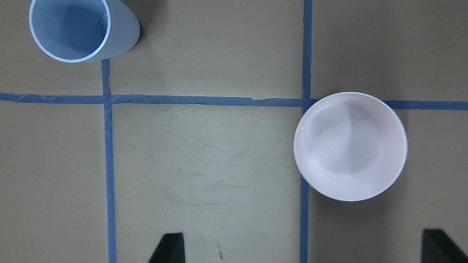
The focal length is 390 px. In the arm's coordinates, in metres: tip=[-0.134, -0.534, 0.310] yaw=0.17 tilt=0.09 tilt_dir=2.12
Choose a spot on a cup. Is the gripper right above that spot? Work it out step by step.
Cup: pixel (80, 23)
Going straight down, the gripper lands at: (291, 140)
Error right in the image ≈ -0.234 m
Error up in the image ≈ 0.141 m
Image right, in the arm's axes = (cos(yaw), sin(yaw)) = (cos(0.17), sin(0.17)) = (0.986, 0.169)
Image up, in the arm's axes = (-sin(yaw), cos(yaw)) = (-0.169, 0.986)
Move = error right × image right + error up × image up = -0.234 × (0.986, 0.169) + 0.141 × (-0.169, 0.986) = (-0.255, 0.099) m
Goal = tip + move = (-0.134, -0.534) + (-0.255, 0.099) = (-0.389, -0.435) m
Length of the move = √((-0.255)² + 0.099²) = 0.274 m
Lined up (within 0.02 m)? 0.274 ≥ 0.02, so no
